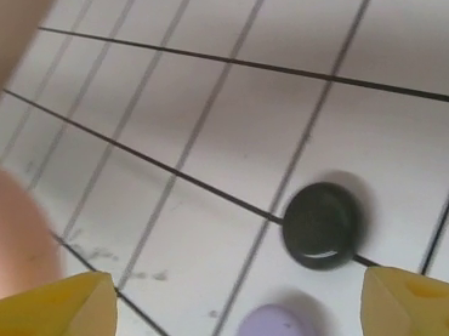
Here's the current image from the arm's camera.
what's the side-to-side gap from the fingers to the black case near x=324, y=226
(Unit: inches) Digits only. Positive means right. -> 1.9
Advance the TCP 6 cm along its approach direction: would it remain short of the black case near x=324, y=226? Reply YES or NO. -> YES
